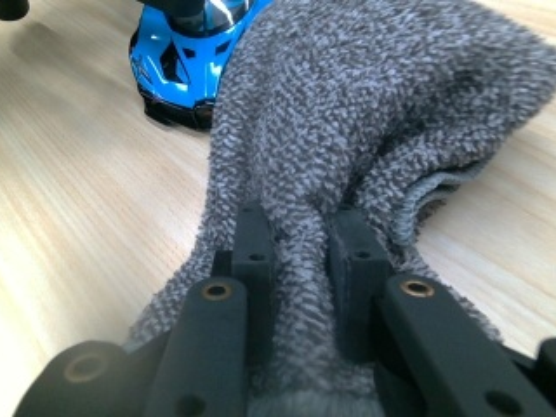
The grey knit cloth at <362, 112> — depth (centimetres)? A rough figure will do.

around 8 centimetres

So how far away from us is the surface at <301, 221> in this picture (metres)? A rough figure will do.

around 0.08 metres

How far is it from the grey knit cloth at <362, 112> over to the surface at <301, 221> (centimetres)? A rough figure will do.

around 3 centimetres

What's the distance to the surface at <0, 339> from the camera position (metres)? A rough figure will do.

around 0.13 metres

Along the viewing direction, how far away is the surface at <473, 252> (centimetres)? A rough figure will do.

around 12 centimetres

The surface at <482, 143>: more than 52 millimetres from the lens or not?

yes

